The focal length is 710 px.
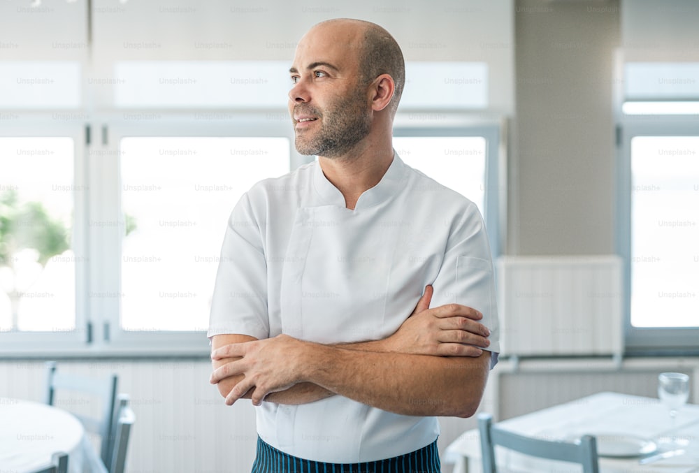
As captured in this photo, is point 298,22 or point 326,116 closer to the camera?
point 326,116

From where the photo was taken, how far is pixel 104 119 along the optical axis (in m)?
3.39

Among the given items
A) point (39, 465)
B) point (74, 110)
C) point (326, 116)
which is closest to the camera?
point (326, 116)

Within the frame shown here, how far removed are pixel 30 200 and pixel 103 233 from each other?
398mm

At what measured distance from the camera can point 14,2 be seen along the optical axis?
333cm

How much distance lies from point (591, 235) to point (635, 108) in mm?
674

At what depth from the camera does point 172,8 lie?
11.0 ft

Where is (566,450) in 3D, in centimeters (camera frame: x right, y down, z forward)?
(53, 52, 173)

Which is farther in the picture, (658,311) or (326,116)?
(658,311)

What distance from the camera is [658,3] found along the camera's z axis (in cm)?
350

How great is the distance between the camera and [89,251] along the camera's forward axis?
11.3ft

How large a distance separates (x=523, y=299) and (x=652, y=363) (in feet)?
2.41

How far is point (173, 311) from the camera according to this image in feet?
11.5

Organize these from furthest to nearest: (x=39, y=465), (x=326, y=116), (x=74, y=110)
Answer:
(x=74, y=110), (x=39, y=465), (x=326, y=116)

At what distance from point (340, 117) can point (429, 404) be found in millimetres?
509

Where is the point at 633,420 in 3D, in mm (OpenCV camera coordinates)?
(949, 617, 2381)

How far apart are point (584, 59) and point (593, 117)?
287 mm

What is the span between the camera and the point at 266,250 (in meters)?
1.28

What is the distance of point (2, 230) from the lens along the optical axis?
11.4 ft

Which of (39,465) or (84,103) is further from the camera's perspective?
(84,103)

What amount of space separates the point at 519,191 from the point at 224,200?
1.45 meters

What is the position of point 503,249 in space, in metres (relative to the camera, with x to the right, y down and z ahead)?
(0.76, 0.06, 3.54)

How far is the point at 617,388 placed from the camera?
139 inches
